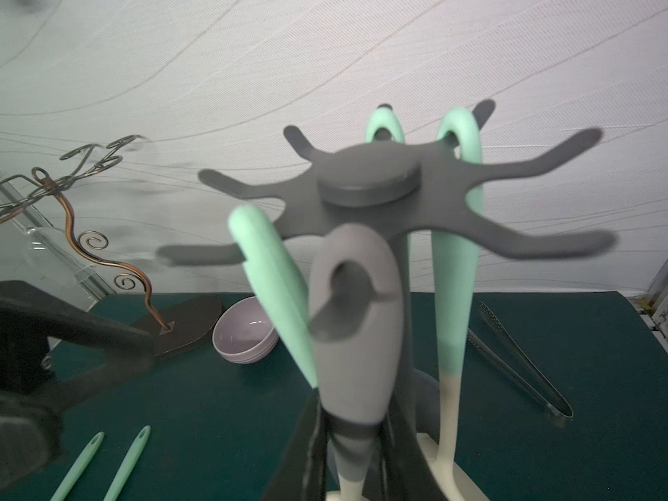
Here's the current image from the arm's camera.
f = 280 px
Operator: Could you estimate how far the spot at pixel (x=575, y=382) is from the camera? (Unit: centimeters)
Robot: about 38.7 centimeters
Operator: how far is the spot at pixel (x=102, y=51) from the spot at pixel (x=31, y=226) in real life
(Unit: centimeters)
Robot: about 43.3 centimeters
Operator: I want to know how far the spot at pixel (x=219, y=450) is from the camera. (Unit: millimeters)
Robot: about 429 millimeters
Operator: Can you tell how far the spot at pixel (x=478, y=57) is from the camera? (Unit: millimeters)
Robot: about 314 millimeters
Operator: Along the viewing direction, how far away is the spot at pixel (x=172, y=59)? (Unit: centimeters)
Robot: about 38.2 centimeters
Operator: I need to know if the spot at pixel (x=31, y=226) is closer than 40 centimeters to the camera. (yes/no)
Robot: no
